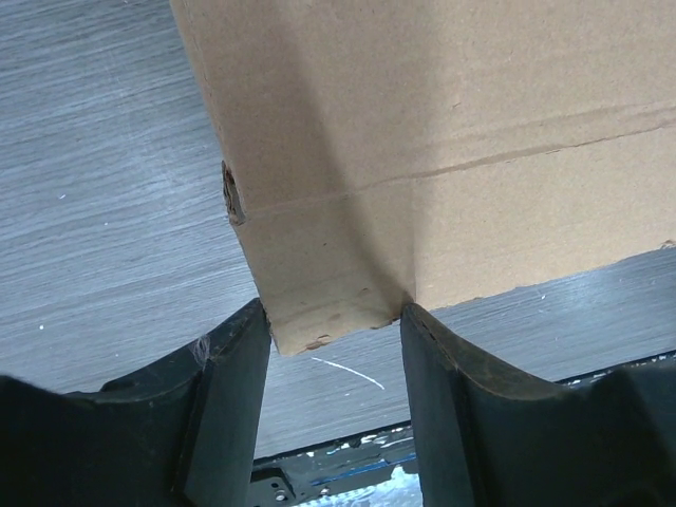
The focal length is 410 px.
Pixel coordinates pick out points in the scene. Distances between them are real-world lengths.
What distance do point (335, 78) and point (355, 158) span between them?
0.021 metres

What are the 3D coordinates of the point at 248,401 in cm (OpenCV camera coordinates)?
(-2.4, 4.0, 11.2)

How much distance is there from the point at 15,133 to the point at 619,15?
0.221 m

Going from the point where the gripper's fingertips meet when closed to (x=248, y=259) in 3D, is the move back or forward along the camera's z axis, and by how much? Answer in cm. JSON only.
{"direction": "back", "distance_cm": 2.9}

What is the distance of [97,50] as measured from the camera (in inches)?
6.23

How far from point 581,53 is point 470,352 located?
8.6 centimetres

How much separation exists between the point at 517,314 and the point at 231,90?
10.95 inches

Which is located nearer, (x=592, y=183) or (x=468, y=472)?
(x=468, y=472)

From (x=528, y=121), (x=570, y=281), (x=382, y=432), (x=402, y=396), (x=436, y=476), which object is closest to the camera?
(x=436, y=476)

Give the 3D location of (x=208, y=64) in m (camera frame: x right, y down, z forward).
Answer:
(-0.030, -0.043, 0.094)

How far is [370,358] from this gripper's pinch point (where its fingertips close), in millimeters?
176

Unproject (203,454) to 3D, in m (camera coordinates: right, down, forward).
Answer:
(-0.025, 0.037, 0.076)

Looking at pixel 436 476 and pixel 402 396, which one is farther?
pixel 402 396

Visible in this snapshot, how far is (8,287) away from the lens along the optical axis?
218 mm

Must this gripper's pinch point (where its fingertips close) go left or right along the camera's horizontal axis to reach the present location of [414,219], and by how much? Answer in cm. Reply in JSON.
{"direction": "right", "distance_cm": 2.5}

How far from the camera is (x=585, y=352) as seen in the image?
14.26 inches

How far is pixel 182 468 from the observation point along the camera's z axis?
0.067m

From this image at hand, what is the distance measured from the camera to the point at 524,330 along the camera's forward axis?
32.4 cm

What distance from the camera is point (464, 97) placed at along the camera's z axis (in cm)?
11.0

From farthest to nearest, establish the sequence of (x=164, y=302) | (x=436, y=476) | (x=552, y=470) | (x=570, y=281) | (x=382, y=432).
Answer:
1. (x=382, y=432)
2. (x=570, y=281)
3. (x=164, y=302)
4. (x=436, y=476)
5. (x=552, y=470)

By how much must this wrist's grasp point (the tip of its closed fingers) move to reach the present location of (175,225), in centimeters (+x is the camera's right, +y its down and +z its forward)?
(-8.2, -3.2, 6.3)

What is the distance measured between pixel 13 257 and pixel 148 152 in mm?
95

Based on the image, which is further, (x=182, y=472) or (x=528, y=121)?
(x=528, y=121)

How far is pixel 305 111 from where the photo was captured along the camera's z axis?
0.104 metres

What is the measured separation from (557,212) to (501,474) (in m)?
0.098

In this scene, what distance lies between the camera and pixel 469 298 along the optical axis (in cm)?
15.1

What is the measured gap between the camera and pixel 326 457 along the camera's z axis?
1.303 feet
